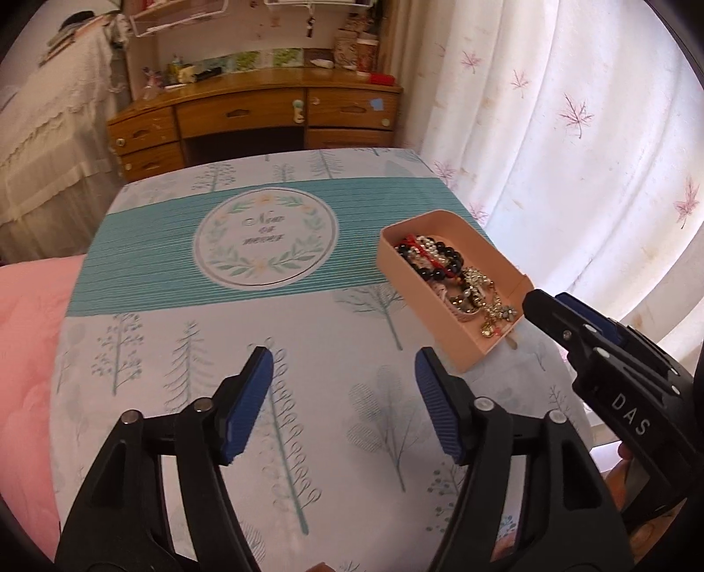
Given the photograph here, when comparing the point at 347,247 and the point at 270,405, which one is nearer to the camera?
the point at 270,405

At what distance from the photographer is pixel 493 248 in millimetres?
307

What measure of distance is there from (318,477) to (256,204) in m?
0.371

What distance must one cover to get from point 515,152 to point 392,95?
566 millimetres

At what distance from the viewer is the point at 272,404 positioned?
22.0 cm

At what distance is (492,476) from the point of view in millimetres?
44

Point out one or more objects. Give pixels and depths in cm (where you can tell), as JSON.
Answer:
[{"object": "pink quilt", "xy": [27, 352]}, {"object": "round leafy emblem", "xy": [265, 238], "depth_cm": 35.0}]

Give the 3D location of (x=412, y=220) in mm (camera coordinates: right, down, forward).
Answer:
(85, -70, 327)

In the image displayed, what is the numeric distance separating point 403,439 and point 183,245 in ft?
1.180

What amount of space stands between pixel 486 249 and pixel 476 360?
160mm

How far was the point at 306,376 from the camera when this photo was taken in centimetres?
24.0

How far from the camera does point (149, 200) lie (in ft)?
1.302

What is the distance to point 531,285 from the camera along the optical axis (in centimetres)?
26.9

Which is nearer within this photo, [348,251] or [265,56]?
[348,251]

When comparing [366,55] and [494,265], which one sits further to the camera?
[366,55]

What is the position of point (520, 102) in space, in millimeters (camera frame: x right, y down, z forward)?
(381, -377, 401)

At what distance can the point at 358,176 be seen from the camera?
1.536 feet

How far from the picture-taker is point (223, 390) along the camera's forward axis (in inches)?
3.15
